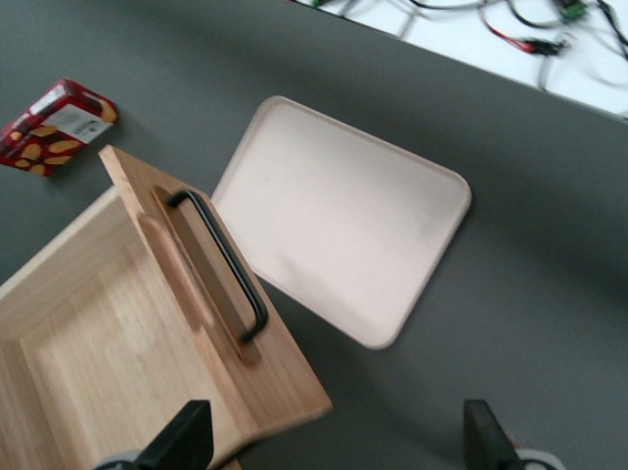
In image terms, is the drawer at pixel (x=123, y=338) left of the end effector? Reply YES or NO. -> YES
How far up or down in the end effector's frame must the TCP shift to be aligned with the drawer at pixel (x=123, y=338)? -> 7 cm down
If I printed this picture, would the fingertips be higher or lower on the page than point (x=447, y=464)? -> higher
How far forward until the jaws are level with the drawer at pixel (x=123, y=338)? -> 29 cm
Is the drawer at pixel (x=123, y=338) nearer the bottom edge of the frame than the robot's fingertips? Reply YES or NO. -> NO
